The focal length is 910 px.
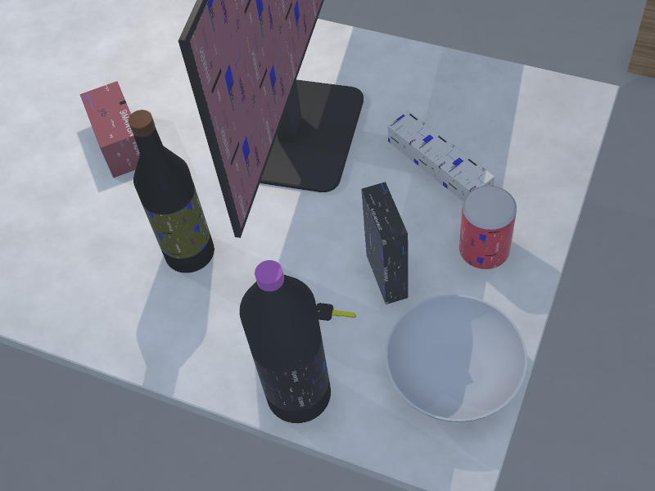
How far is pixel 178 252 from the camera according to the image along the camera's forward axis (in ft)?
4.30

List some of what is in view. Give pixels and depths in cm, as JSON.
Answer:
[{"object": "box", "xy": [112, 127], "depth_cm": 142.6}, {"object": "monitor", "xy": [255, 96], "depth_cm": 119.2}, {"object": "can", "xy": [487, 227], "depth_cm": 123.0}]

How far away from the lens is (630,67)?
2.45 metres

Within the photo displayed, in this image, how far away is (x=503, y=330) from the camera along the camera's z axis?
4.035 ft

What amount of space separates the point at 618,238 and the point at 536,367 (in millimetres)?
406

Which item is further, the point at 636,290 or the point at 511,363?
the point at 636,290

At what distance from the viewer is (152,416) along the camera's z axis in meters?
2.02

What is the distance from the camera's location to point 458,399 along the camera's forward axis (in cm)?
120.7

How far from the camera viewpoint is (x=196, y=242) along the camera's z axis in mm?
1306

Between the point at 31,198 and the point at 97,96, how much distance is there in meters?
0.19

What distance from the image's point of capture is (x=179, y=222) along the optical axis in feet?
4.11

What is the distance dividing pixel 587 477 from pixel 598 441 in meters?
0.08

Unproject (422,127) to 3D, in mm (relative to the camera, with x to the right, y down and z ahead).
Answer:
(148, -185, 1424)

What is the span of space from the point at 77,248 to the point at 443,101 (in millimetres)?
633

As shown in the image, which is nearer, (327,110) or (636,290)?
(327,110)

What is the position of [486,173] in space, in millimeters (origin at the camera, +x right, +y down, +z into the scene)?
(238, -107, 1364)

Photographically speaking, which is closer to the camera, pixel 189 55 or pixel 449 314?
pixel 189 55

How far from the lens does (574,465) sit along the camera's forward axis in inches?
74.34
